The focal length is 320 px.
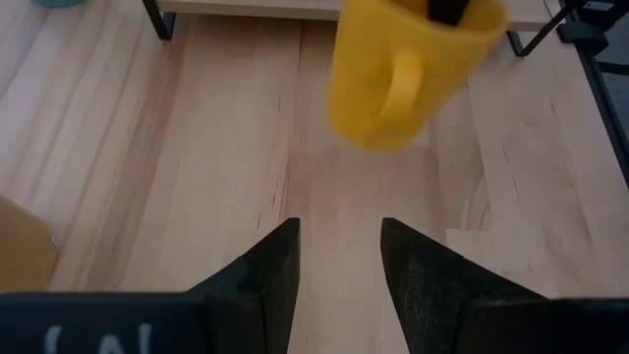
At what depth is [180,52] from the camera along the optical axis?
1.049 ft

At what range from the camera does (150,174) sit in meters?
0.267

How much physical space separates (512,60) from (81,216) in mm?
462

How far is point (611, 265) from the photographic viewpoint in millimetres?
280

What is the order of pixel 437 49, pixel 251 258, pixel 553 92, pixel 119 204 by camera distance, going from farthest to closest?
1. pixel 553 92
2. pixel 119 204
3. pixel 437 49
4. pixel 251 258

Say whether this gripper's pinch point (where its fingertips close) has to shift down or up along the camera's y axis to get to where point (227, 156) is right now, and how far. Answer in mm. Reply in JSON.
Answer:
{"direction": "up", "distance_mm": 40}

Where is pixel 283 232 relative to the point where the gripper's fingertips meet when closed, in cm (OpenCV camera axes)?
(-2.0, -0.4, -1.8)

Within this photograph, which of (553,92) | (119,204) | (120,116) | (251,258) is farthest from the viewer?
(553,92)

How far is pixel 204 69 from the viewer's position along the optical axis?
0.315 metres

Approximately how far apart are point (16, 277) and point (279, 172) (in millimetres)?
188

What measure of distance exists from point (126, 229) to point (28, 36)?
0.229 meters

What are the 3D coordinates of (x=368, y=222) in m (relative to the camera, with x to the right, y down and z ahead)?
(0.044, 0.036, 0.271)

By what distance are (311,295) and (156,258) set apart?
0.121 m

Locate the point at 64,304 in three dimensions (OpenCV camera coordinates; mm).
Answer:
(-27, 13, 33)

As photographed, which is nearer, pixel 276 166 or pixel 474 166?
pixel 276 166

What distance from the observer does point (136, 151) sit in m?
0.273

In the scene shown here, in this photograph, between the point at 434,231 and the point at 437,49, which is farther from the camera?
the point at 434,231

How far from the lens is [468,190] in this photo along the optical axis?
294 millimetres

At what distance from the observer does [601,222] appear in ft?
0.970

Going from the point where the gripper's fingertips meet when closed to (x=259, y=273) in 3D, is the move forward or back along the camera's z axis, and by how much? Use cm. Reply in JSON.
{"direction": "back", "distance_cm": 4.3}

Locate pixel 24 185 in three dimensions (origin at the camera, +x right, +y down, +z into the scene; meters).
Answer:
(-0.234, 0.004, 0.251)

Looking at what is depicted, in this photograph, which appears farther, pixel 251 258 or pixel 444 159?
pixel 444 159

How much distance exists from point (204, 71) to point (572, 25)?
44.8cm

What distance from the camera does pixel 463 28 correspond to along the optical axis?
0.636ft

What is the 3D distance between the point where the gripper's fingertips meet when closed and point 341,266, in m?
0.153

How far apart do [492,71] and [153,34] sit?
370mm

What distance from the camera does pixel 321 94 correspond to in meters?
0.318
